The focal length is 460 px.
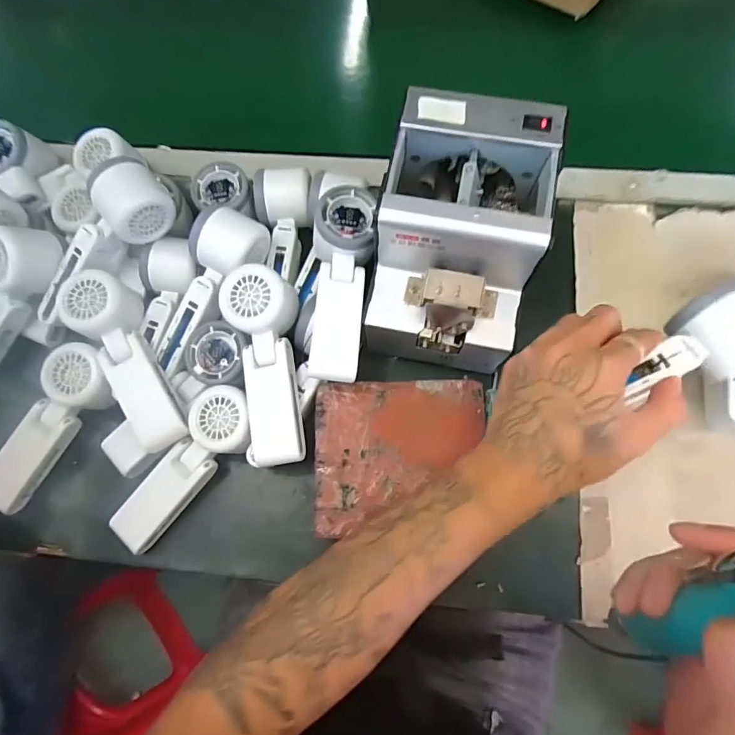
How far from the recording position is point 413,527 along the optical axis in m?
0.294

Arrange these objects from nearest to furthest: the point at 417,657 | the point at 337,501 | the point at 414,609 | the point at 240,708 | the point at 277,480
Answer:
the point at 240,708
the point at 414,609
the point at 337,501
the point at 277,480
the point at 417,657

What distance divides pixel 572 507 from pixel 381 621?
0.214 meters

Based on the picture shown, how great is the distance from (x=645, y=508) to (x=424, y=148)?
0.362 meters

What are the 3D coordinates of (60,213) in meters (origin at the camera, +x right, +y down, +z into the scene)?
(-0.309, -0.155, 0.454)

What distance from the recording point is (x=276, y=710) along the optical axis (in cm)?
26.0

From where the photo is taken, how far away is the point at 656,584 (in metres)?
0.251

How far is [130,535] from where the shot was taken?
15.47 inches

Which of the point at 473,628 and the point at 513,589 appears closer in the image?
the point at 513,589

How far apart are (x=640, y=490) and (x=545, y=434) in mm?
189

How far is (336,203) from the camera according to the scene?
39.5cm

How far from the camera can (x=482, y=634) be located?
0.500 m

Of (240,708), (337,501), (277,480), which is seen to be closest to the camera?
(240,708)

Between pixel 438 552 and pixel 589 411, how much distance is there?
0.126 metres

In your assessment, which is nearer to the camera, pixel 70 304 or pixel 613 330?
pixel 613 330

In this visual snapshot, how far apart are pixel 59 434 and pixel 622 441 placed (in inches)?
17.91

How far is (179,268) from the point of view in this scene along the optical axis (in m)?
0.455

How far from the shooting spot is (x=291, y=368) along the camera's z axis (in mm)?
395

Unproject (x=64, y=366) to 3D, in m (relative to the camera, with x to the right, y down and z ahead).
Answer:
(-0.270, -0.001, 0.402)

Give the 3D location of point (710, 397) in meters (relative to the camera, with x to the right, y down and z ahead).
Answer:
(0.312, 0.027, 0.423)

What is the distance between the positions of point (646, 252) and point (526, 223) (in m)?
0.229

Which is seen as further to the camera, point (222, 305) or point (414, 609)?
point (222, 305)

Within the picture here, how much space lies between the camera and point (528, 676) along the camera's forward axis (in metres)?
0.507
